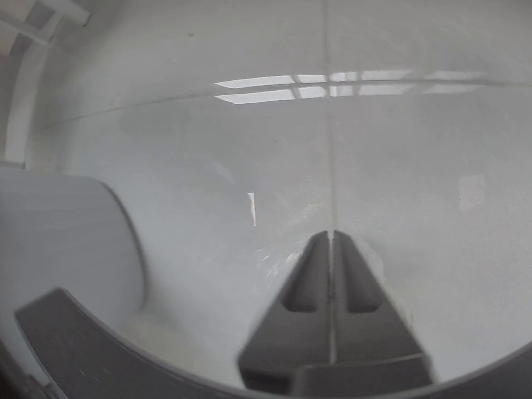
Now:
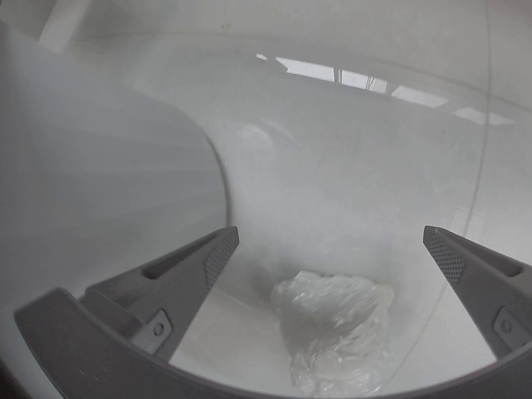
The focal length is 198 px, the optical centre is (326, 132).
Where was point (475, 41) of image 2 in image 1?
[301, 23]
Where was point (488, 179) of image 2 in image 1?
[347, 170]
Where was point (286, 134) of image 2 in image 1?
[153, 174]
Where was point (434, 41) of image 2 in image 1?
[253, 44]
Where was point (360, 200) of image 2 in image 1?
[215, 219]
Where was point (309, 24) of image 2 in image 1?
[154, 75]
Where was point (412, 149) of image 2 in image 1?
[244, 161]
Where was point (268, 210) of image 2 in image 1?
[160, 240]
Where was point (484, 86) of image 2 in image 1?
[317, 67]
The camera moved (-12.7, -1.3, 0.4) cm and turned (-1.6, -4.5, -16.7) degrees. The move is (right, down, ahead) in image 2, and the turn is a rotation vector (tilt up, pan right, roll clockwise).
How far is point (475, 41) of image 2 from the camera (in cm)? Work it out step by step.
In image 1: (301, 23)
Lens distortion: too large to triangulate
Depth: about 15.9 cm
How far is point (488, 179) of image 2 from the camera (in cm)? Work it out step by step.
In image 1: (347, 170)
Lens distortion: too large to triangulate
Depth: about 14.7 cm
